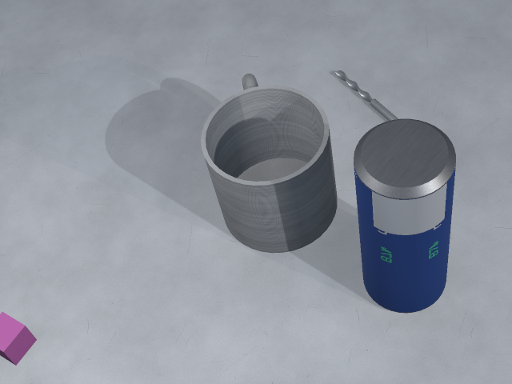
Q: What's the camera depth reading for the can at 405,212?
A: 42.6 cm
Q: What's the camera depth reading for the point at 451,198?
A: 44.3 cm
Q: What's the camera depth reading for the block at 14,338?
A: 52.8 cm
